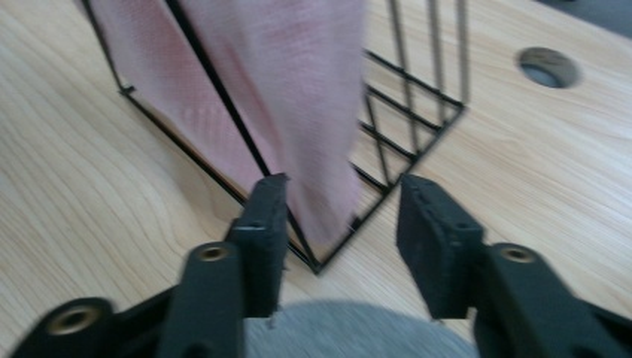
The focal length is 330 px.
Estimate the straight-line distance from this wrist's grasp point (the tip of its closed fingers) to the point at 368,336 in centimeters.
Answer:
7.8

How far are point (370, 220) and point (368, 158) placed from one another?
0.04m

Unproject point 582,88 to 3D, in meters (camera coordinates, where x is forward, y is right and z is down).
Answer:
(0.249, 0.206, -0.070)

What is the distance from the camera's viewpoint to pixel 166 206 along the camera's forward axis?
0.19 m

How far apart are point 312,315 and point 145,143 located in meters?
0.15

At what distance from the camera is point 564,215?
191mm

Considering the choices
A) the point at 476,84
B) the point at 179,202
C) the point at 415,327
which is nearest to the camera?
the point at 415,327

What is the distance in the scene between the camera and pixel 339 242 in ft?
0.58

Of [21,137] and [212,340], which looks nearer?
[212,340]

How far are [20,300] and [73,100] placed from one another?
5.37 inches

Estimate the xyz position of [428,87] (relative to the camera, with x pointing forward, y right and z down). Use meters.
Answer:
(0.241, 0.084, -0.068)

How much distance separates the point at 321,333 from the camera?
0.15 m

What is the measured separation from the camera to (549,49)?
10.70 inches

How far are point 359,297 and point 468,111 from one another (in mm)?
156

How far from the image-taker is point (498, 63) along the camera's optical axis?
0.26 metres

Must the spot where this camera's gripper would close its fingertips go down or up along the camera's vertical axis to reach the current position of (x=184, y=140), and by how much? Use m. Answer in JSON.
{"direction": "up", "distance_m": 0.031}

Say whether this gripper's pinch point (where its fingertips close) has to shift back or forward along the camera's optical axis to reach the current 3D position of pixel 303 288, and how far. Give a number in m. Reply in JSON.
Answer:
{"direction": "forward", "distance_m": 0.053}

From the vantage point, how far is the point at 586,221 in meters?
0.19

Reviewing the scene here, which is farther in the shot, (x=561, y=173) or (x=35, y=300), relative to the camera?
(x=561, y=173)

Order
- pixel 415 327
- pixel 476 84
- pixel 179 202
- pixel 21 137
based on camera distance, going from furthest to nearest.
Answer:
pixel 476 84, pixel 21 137, pixel 179 202, pixel 415 327

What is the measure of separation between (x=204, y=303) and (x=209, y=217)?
0.13 m

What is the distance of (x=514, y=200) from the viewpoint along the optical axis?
196mm

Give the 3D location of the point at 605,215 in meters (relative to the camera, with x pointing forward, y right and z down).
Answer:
(0.192, 0.174, 0.022)

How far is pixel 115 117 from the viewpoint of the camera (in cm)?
22.0

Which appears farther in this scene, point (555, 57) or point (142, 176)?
point (555, 57)

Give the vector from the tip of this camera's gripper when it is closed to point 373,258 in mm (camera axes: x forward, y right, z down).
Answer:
(62, 22, 37)

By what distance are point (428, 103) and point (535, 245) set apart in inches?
4.51
